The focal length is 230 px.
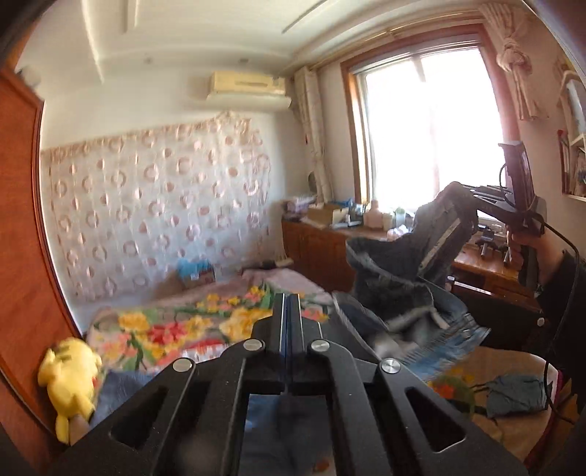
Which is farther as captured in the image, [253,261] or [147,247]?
[253,261]

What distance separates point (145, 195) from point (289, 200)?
1381mm

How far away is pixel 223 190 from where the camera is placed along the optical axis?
6.595ft

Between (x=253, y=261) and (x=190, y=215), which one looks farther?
(x=253, y=261)

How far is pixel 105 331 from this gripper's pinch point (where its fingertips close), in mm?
1251

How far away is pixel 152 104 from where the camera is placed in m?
1.475

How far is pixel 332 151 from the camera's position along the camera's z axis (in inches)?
82.23

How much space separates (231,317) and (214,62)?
2293 mm

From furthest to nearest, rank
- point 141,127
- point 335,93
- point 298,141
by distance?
point 298,141 > point 335,93 > point 141,127

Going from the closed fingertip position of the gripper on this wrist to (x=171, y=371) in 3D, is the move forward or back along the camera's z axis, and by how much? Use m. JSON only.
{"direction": "back", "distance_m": 0.072}

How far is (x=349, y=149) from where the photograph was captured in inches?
75.51

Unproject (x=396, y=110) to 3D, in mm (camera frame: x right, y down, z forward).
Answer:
(931, -1162, 1512)

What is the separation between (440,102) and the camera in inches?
45.47

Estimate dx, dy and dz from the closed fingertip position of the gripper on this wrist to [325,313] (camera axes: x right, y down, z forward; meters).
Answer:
(0.196, 0.306, 0.978)

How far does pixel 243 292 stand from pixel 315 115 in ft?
5.870

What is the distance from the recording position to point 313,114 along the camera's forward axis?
1.965 meters

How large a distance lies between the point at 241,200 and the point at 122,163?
119.5 centimetres

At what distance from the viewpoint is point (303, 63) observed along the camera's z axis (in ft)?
5.777

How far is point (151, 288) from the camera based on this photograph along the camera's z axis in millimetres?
1775

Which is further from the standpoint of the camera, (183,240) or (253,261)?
(253,261)

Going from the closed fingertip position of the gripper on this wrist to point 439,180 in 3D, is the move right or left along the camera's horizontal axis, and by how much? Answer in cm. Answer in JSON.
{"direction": "right", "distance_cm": 118.2}

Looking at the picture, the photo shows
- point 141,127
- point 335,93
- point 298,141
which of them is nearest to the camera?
point 141,127

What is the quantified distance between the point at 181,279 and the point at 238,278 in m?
0.715

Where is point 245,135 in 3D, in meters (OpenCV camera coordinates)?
(-0.405, -1.089, 2.004)

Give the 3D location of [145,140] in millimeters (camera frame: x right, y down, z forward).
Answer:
(-1226, -919, 1522)

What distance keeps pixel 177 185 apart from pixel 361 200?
1664 millimetres

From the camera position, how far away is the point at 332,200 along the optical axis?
7.276 ft
